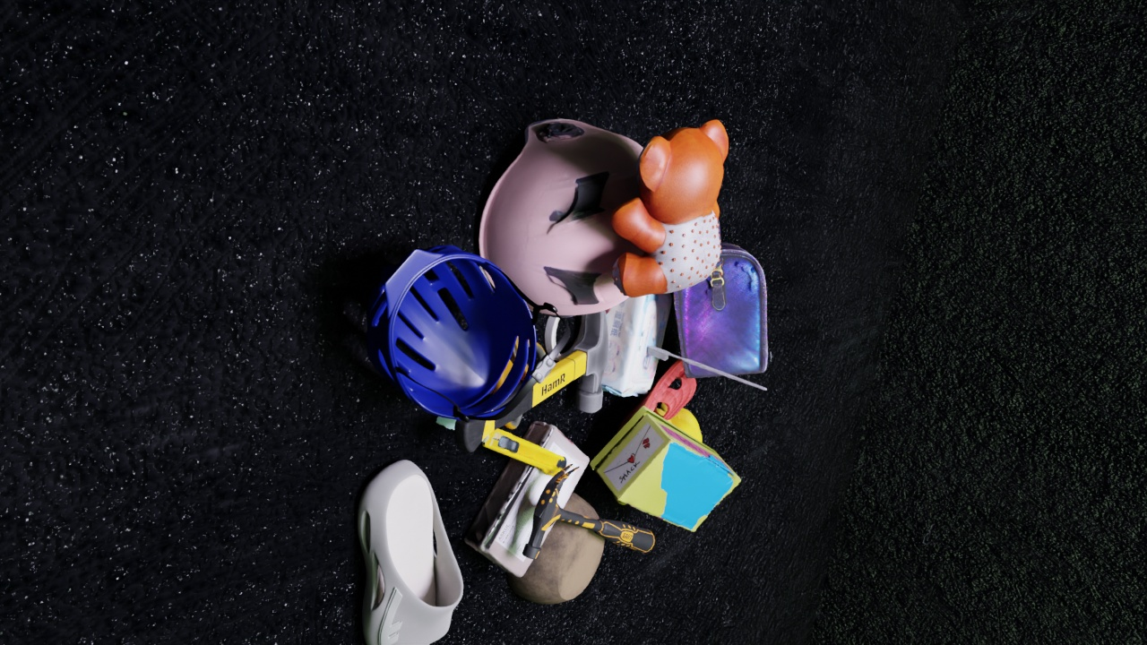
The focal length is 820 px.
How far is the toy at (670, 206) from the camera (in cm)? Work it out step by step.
Opposite edges: (675, 128), (660, 293)
Actual size across the view ≈ 17.3 cm
Size in pixels = √((675 - 660)² + (293 - 128)²) = 166 px
Depth = focal length × actual size / size in pixels = 820 × 17.3 / 166 = 85.5 cm
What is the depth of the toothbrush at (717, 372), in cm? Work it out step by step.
Opposite edges: (647, 349), (768, 389)
Actual size across the view ≈ 16.9 cm
Size in pixels = √((768 - 647)² + (389 - 349)²) = 127 px
Depth = focal length × actual size / size in pixels = 820 × 16.9 / 127 = 109.1 cm
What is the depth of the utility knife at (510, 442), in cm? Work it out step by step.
Opposite edges: (437, 423), (566, 461)
Actual size across the view ≈ 16.1 cm
Size in pixels = √((566 - 437)² + (461 - 423)²) = 134 px
Depth = focal length × actual size / size in pixels = 820 × 16.1 / 134 = 98.5 cm
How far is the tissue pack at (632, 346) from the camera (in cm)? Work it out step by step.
Opposite edges: (639, 297), (633, 396)
Actual size across the view ≈ 14.3 cm
Size in pixels = √((639 - 633)² + (396 - 297)²) = 99 px
Depth = focal length × actual size / size in pixels = 820 × 14.3 / 99 = 118.4 cm
